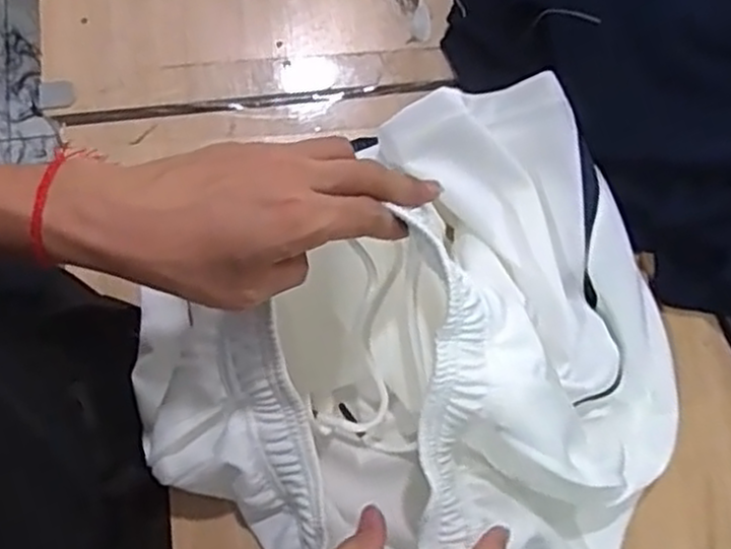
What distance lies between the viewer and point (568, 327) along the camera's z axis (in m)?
0.525

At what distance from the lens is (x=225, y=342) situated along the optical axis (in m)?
0.456

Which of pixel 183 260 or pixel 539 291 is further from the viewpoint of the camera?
pixel 539 291

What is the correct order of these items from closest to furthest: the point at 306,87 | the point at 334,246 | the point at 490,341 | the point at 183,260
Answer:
the point at 183,260 → the point at 490,341 → the point at 334,246 → the point at 306,87

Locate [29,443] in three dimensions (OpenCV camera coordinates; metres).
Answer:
(-0.159, 0.080, 0.350)

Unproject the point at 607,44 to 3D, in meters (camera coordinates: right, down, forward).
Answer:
(0.160, -0.154, 0.524)

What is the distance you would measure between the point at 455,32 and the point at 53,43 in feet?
1.024

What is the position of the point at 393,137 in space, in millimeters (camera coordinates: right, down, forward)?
(18, -94, 523)

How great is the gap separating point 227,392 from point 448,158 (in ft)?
0.700

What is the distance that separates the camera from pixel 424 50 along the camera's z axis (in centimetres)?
59.6

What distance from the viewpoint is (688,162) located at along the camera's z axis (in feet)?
1.712

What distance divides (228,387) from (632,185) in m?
0.303

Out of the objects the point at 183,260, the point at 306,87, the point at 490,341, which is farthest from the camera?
the point at 306,87

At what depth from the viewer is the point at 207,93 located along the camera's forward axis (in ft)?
1.892

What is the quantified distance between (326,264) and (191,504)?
19.5 cm

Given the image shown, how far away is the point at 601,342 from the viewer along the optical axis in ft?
1.816

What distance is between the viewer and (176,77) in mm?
577

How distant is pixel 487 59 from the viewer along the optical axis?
1.899 feet

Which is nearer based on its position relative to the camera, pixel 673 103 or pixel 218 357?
pixel 218 357

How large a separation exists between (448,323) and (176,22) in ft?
1.100

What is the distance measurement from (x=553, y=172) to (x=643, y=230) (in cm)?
7.5

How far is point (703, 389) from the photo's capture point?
574mm
